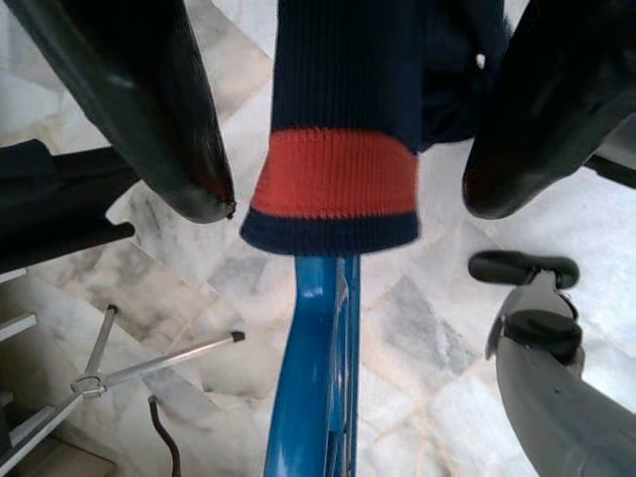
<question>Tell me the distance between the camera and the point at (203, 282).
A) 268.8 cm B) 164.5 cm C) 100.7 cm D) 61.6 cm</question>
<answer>C</answer>
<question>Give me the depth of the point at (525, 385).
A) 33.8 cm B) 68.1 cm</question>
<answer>A</answer>
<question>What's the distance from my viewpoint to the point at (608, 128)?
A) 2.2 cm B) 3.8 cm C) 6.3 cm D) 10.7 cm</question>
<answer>C</answer>
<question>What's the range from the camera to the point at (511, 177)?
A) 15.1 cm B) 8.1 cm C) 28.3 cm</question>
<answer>B</answer>
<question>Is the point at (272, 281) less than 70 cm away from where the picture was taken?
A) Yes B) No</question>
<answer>B</answer>
